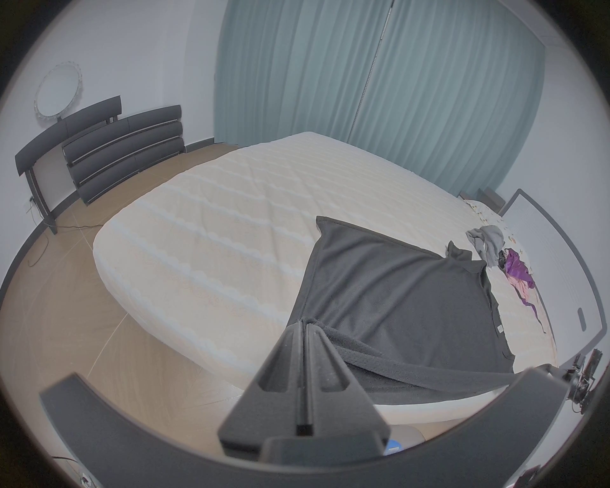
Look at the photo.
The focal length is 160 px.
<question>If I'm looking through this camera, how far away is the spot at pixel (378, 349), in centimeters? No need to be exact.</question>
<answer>19 centimeters.</answer>
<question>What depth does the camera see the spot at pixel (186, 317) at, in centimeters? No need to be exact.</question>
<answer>18 centimeters.</answer>
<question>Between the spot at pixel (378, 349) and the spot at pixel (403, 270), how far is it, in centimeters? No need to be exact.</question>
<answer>18 centimeters.</answer>
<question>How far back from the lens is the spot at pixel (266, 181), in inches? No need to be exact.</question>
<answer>17 inches.</answer>
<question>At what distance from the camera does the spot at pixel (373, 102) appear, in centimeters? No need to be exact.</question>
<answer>108 centimeters.</answer>
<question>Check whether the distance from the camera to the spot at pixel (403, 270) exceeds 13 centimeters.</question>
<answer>Yep.</answer>
